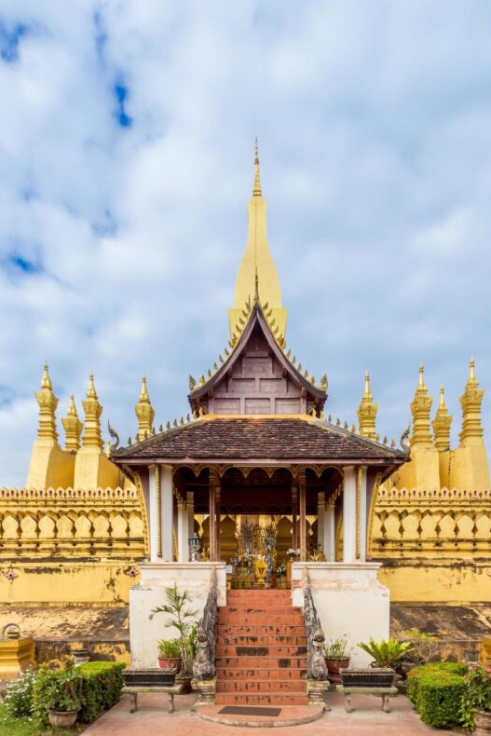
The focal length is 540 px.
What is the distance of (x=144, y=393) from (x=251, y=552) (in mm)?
12883

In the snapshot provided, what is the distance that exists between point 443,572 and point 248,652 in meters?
7.42

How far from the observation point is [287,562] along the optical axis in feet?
57.9

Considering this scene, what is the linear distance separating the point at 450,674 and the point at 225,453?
20.0 feet

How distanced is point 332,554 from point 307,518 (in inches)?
203

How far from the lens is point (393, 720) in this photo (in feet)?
29.0

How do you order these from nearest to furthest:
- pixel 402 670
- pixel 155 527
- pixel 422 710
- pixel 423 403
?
pixel 422 710 → pixel 402 670 → pixel 155 527 → pixel 423 403

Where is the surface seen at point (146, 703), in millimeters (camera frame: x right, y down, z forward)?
(-1827, 6255, 9900)

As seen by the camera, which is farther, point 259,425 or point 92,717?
point 259,425

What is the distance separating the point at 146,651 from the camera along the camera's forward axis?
38.4 feet

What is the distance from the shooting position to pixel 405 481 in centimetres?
2677

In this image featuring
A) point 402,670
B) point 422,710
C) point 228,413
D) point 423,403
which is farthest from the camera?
point 423,403

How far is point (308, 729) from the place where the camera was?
27.5 ft

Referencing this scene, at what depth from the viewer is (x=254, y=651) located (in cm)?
1054

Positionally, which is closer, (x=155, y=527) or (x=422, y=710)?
(x=422, y=710)

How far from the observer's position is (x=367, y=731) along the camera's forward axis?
830 centimetres

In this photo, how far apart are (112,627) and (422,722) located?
7739 mm

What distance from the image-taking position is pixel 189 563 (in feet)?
40.0

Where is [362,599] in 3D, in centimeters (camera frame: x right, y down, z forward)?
(262, 520, 1181)

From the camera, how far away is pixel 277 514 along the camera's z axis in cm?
1731

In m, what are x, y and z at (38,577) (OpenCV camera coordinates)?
(-5.86, 5.98, 15.29)

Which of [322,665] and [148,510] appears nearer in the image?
[322,665]

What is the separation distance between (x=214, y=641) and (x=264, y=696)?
1.44 meters
